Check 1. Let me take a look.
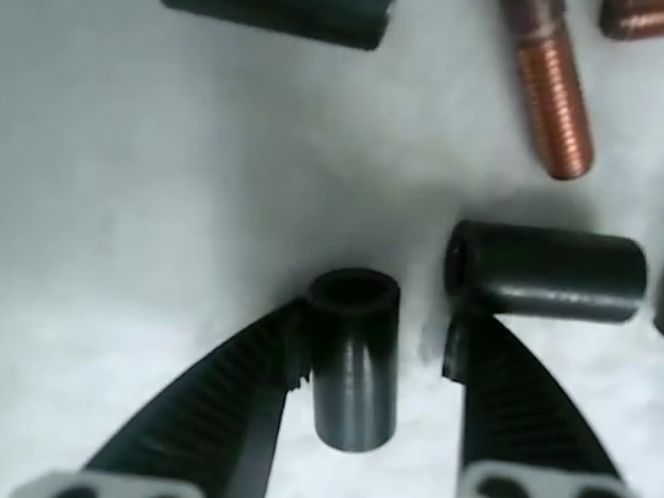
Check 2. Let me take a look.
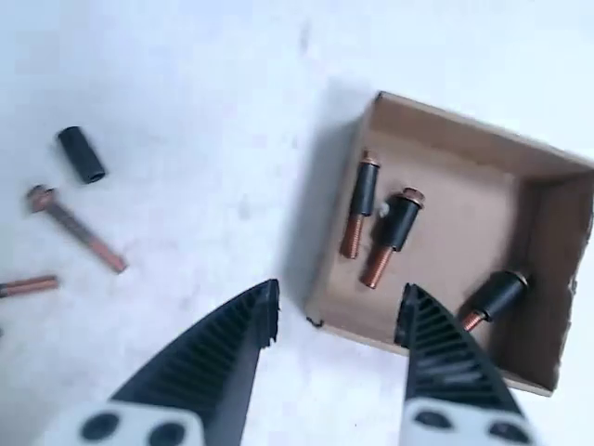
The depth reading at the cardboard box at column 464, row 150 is 29 cm.
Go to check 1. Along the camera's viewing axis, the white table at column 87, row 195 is 10 cm out.
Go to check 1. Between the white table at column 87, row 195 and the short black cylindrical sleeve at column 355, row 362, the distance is 6 cm.
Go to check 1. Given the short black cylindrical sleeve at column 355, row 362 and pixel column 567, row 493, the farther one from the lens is the short black cylindrical sleeve at column 355, row 362.
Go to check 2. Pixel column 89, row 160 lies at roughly 27 cm from the camera.
